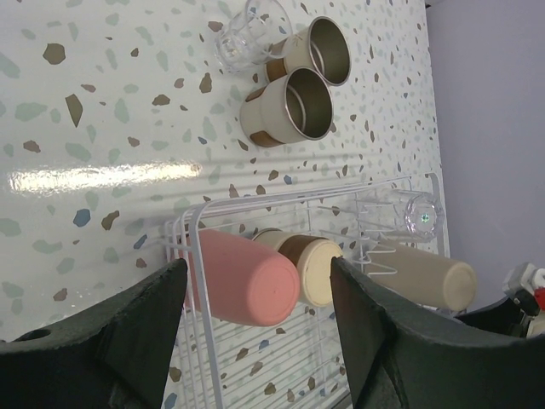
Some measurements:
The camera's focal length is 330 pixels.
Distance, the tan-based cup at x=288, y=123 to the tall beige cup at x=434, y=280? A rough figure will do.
~260 mm
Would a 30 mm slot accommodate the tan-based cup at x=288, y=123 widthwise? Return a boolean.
False
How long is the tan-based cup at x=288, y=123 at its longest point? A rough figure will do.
~106 mm
